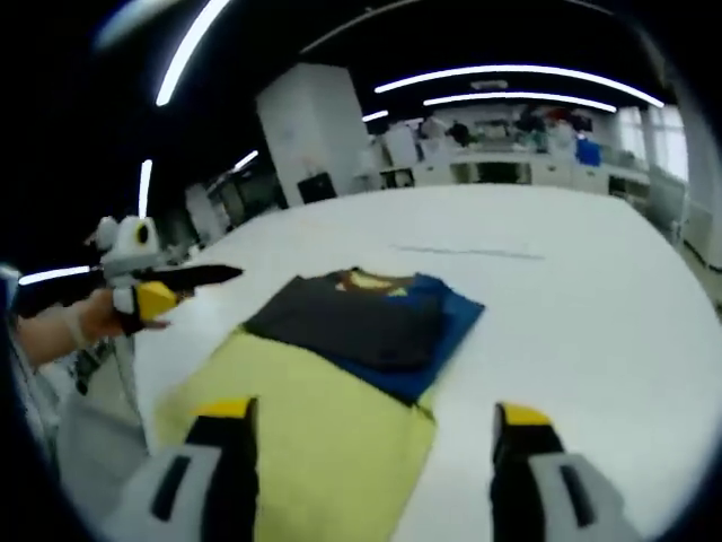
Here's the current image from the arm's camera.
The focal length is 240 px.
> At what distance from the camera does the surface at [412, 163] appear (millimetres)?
Approx. 2124 millimetres.
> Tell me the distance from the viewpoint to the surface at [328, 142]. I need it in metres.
Approx. 2.353 metres.
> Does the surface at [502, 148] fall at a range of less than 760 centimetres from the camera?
Yes.
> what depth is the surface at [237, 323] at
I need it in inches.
Approx. 15.4 inches.
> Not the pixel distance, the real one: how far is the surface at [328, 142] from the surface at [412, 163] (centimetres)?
Approx. 104.6 centimetres.
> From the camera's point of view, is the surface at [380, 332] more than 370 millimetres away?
No.
